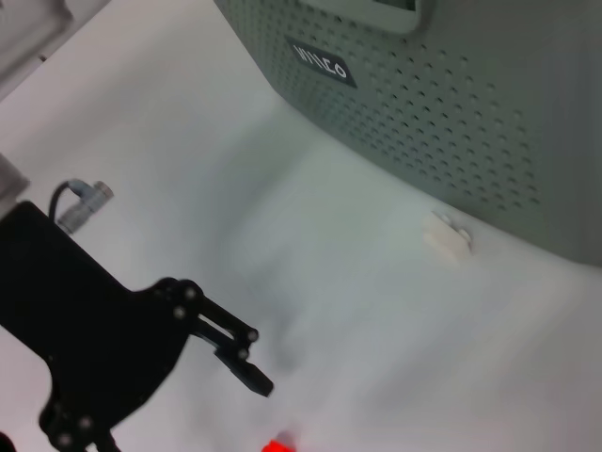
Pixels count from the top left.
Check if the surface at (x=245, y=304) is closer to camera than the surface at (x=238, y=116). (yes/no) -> Yes
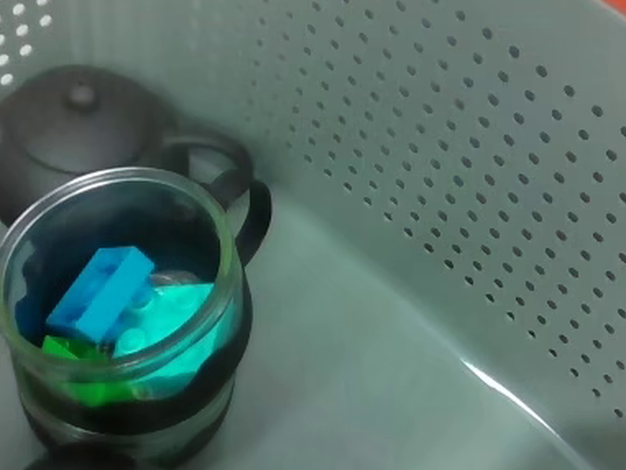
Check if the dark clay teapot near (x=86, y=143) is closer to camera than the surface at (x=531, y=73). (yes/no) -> No
